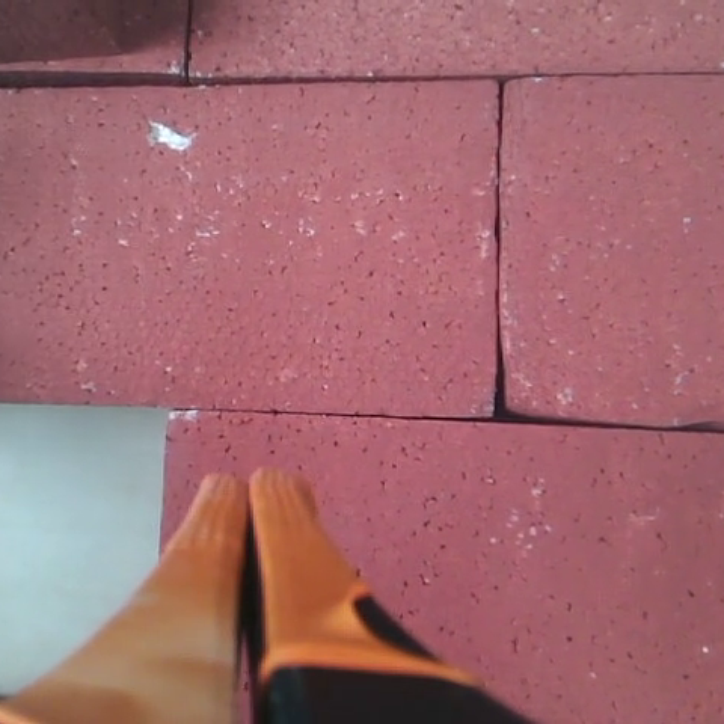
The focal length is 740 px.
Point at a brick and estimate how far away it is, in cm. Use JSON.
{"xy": [252, 248], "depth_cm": 26.5}
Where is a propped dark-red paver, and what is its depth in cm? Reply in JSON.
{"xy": [561, 558], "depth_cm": 24.1}
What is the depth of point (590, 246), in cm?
25.0
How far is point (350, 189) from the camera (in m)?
0.263
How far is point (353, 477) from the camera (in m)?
0.252
